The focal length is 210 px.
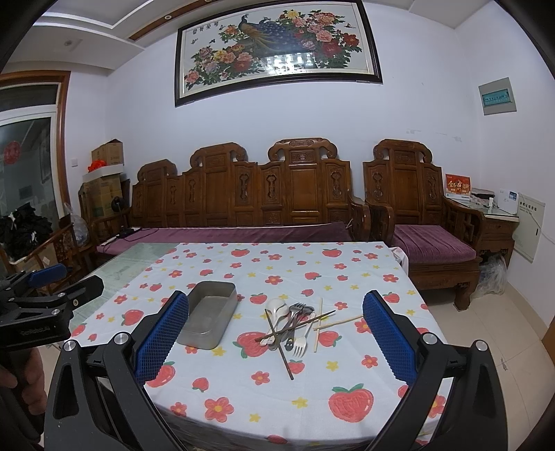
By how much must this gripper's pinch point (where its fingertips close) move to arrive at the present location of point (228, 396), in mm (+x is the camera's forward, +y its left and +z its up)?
(166, 87, -255)

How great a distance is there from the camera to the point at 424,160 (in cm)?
131.3

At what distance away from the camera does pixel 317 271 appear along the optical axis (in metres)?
0.71

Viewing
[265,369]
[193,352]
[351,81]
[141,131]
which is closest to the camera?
[265,369]

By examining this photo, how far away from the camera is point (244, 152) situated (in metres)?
1.59

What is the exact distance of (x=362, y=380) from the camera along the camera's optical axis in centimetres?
30.4

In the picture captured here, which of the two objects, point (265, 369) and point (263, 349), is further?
point (263, 349)

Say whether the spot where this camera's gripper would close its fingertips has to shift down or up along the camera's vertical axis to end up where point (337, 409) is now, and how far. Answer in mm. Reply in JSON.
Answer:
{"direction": "down", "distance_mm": 256}

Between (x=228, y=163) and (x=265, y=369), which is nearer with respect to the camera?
(x=265, y=369)

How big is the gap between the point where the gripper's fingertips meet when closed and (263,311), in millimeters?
442

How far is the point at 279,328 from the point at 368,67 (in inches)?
72.86

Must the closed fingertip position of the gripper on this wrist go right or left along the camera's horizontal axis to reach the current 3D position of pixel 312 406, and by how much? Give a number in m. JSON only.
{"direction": "right", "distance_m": 0.060}

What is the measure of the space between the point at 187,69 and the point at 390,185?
6.753ft

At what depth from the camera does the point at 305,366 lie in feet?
1.18

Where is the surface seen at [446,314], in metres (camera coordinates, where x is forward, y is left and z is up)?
(0.938, -1.055, -0.495)

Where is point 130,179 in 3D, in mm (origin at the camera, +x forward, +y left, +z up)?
(1897, 1603, 599)

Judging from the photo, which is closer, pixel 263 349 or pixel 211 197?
pixel 263 349

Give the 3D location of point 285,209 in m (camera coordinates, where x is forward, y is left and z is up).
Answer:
(1.579, -0.068, 0.183)

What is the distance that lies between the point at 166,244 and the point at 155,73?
188.2 centimetres

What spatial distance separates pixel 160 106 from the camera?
1.60 metres

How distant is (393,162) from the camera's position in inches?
54.13

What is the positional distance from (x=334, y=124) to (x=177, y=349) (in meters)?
1.64

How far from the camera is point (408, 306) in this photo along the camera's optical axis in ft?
1.55

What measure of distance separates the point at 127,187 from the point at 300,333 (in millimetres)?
2363

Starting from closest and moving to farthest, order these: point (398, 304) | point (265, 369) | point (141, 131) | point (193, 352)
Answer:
1. point (265, 369)
2. point (193, 352)
3. point (398, 304)
4. point (141, 131)

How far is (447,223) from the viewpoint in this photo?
1.23 m

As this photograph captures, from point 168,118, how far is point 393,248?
2095mm
